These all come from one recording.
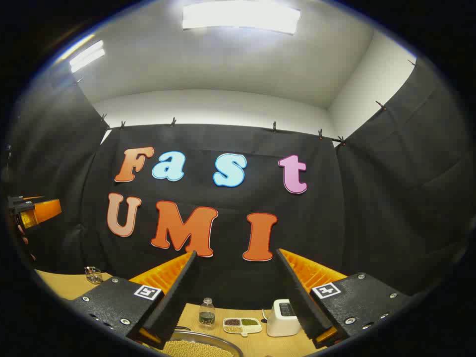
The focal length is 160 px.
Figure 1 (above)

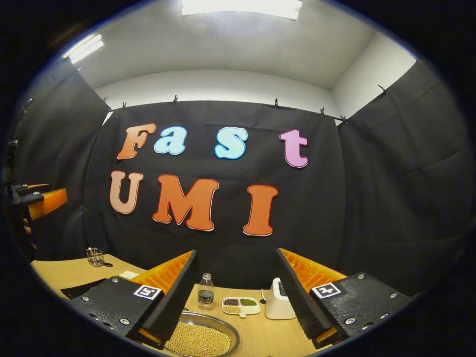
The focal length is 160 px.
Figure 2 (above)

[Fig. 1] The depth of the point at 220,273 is 572 millimeters.
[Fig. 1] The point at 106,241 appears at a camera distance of 575 millimeters.
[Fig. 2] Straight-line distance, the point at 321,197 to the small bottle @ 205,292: 668 millimeters.
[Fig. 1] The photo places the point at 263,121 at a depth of 1320 millimeters.
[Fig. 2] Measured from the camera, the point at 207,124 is 734 millimeters away.
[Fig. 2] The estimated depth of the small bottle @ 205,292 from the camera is 406 millimeters.
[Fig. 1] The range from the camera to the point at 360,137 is 597 millimeters.
